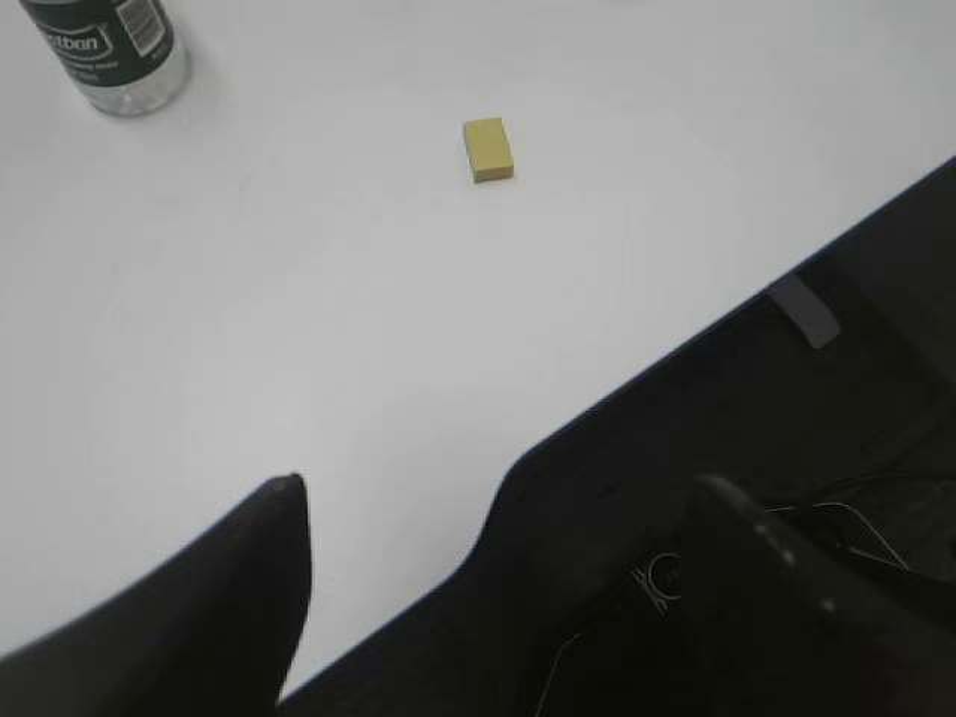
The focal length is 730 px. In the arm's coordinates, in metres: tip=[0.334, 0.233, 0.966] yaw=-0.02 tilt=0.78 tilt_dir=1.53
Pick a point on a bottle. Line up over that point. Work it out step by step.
Bottle: at (121, 51)
Spot straight below the gripper: (463, 637)
Gap right in the image ≈ -0.173 m
Gap up in the image ≈ 0.250 m
Image right, in the arm's axes = (cos(yaw), sin(yaw)) = (cos(-0.02), sin(-0.02)) = (1.000, -0.020)
Image up, in the arm's axes = (-sin(yaw), cos(yaw)) = (0.020, 1.000)
Move = gap right · image right + gap up · image up = -0.173 · (1.000, -0.020) + 0.250 · (0.020, 1.000) = (-0.168, 0.253) m
Target = tip + move = (0.334, 0.233) + (-0.168, 0.253) = (0.166, 0.486) m
Distance to move = √((-0.168)² + 0.253²) = 0.304 m
Lined up to begin with (within 0.02 m)? 0.304 ≥ 0.02, so no
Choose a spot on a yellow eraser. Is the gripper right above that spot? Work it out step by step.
Yellow eraser: at (486, 141)
Spot straight below the gripper: (463, 637)
Gap right in the image ≈ 0.003 m
Gap up in the image ≈ 0.226 m
Image right, in the arm's axes = (cos(yaw), sin(yaw)) = (cos(-0.02), sin(-0.02)) = (1.000, -0.020)
Image up, in the arm's axes = (-sin(yaw), cos(yaw)) = (0.020, 1.000)
Move = gap right · image right + gap up · image up = 0.003 · (1.000, -0.020) + 0.226 · (0.020, 1.000) = (0.008, 0.226) m
Target = tip + move = (0.334, 0.233) + (0.008, 0.226) = (0.342, 0.459) m
Distance to move = √(0.008² + 0.226²) = 0.226 m
Lined up (within 0.02 m)? 0.226 ≥ 0.02, so no
